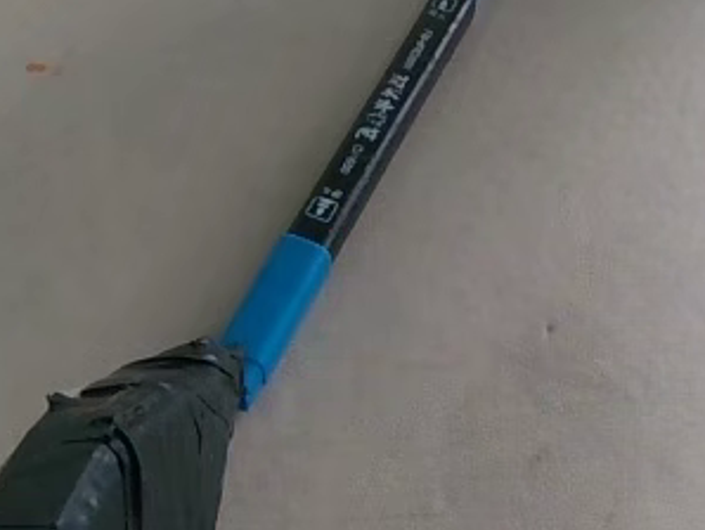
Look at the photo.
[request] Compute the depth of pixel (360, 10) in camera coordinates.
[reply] Pixel (360, 10) sits about 228mm away.
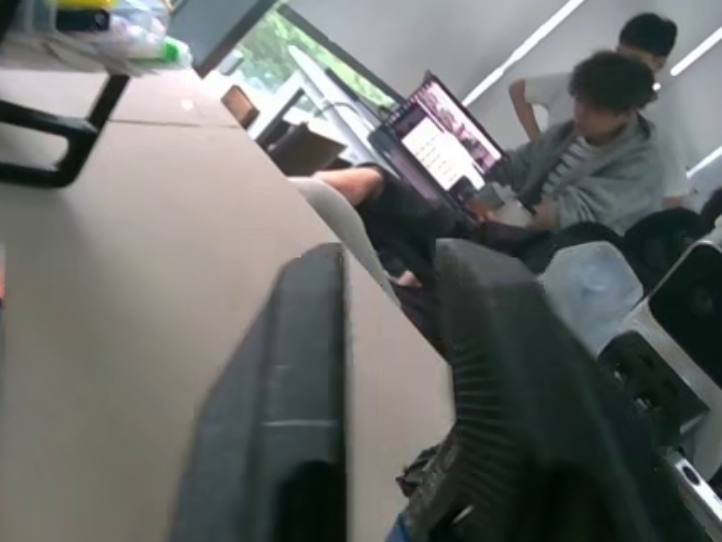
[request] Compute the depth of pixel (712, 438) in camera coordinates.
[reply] Pixel (712, 438) sits about 209mm away.
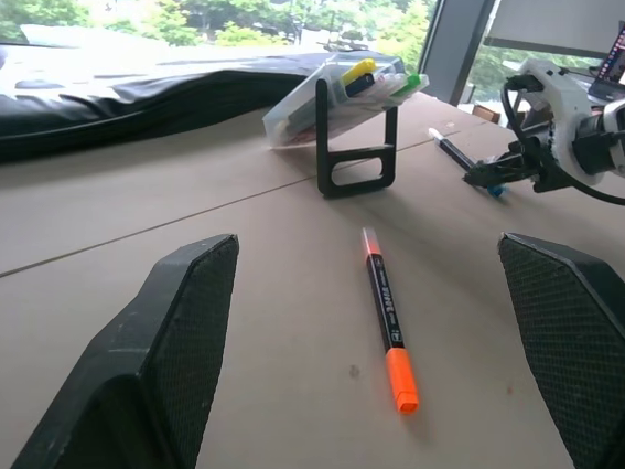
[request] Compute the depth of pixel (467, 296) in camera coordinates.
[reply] Pixel (467, 296) sits about 282mm away.
